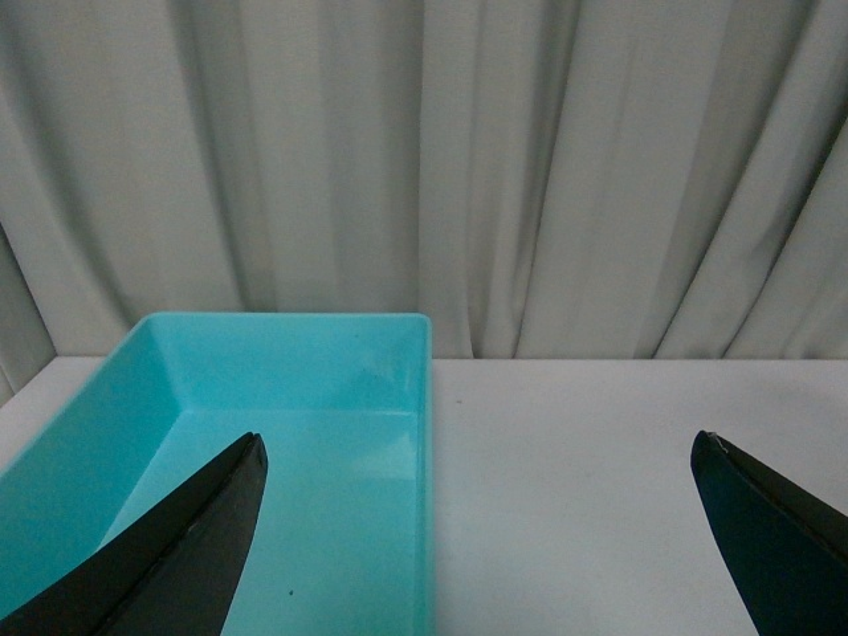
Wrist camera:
Tell me whether the jaws would still fall short of the turquoise plastic bin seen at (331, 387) once pushed 10 cm along their axis. Answer yes or no.
Yes

How far sideways must you move the gripper to be aligned with the turquoise plastic bin? Tell me briefly.
9.1 cm left.

